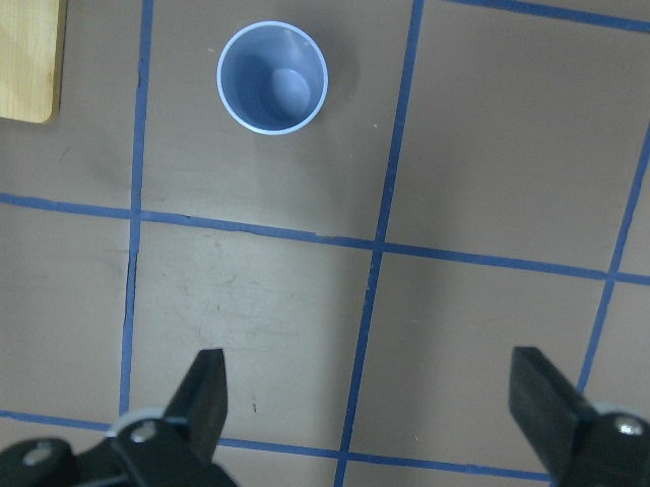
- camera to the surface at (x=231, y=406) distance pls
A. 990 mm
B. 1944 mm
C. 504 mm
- C. 504 mm
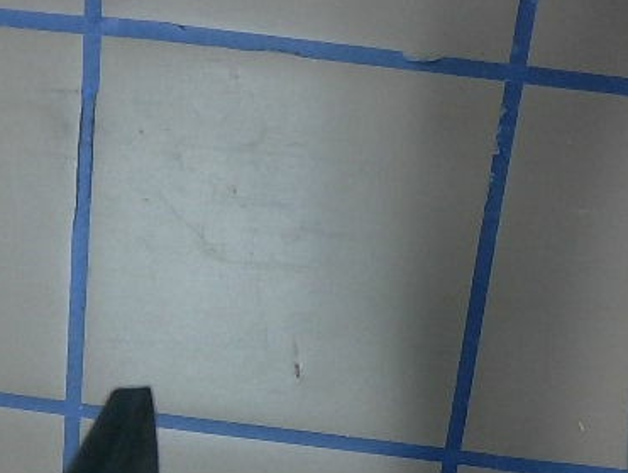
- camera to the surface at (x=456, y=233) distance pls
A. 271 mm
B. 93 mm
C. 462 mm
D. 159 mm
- C. 462 mm
